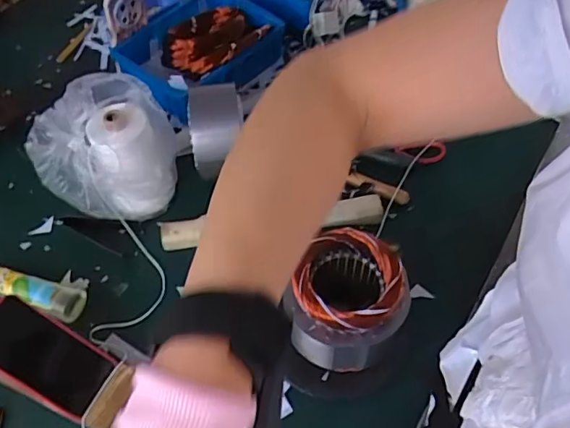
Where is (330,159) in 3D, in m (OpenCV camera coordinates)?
(0.027, -0.032, 0.303)

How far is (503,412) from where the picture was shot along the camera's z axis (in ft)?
1.078

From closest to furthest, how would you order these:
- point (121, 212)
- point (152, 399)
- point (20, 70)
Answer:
point (152, 399) → point (121, 212) → point (20, 70)

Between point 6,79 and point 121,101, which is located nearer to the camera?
point 121,101

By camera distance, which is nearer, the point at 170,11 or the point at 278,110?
the point at 278,110

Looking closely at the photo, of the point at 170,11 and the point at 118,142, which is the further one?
the point at 170,11

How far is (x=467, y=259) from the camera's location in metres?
0.741

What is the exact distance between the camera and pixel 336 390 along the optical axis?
0.648m

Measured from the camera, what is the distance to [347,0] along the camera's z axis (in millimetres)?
1066

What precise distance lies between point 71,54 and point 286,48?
0.422 meters

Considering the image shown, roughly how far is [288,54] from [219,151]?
1.265ft

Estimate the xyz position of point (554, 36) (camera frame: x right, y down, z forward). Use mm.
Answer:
(127, -84, 243)

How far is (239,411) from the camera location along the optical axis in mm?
197

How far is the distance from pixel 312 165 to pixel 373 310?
0.304 metres

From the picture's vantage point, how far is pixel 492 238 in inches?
29.92

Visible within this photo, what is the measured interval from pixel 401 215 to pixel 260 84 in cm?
40.6

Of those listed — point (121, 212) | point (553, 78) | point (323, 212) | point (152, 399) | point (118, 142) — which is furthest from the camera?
point (121, 212)

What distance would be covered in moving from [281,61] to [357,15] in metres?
0.197

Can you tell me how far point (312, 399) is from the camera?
25.20 inches

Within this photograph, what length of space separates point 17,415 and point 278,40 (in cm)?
76.3

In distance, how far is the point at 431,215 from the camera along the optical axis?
31.60 inches

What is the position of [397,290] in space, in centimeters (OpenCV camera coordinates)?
(12.5, 8.5, 57.1)

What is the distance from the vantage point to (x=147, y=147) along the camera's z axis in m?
0.748
